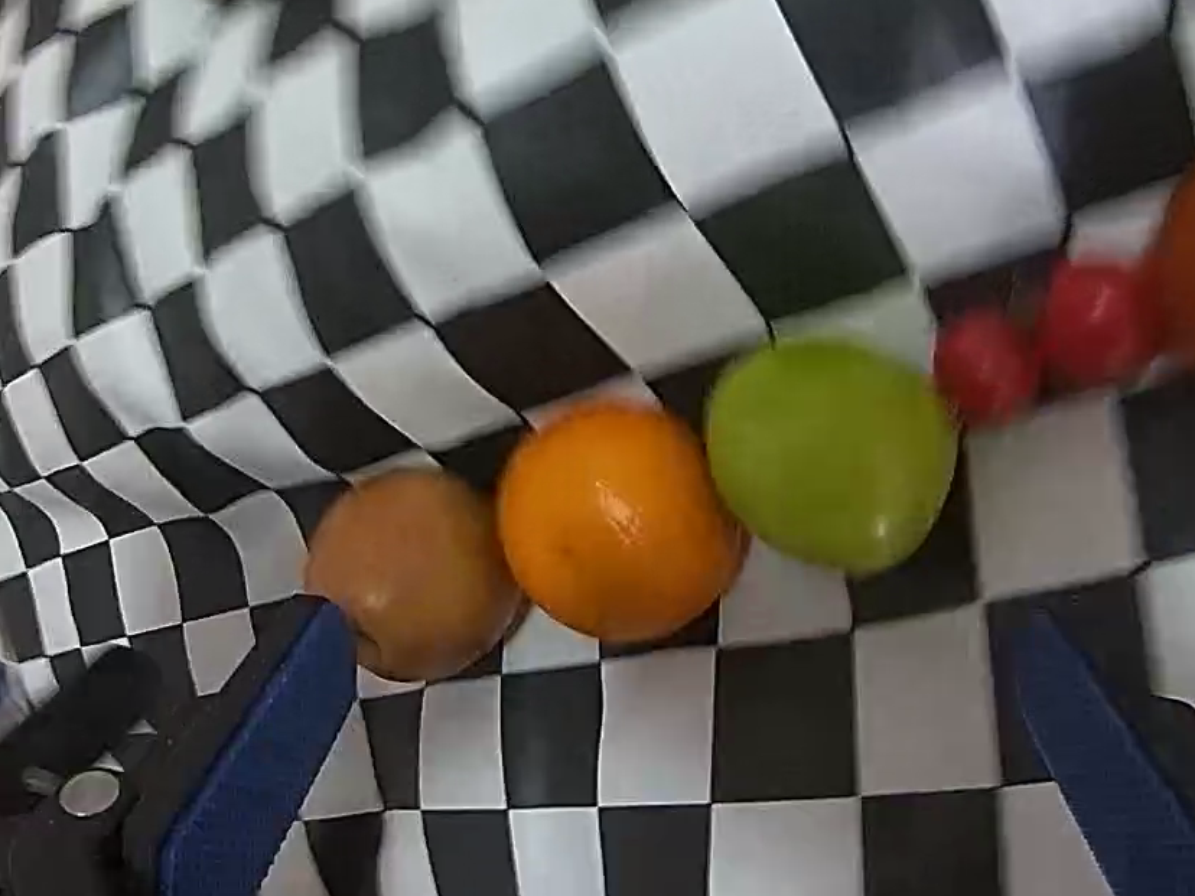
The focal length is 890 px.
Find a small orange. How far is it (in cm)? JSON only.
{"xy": [619, 537], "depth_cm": 21.1}
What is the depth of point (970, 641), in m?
0.183
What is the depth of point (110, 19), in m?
0.279
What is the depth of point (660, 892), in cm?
20.3
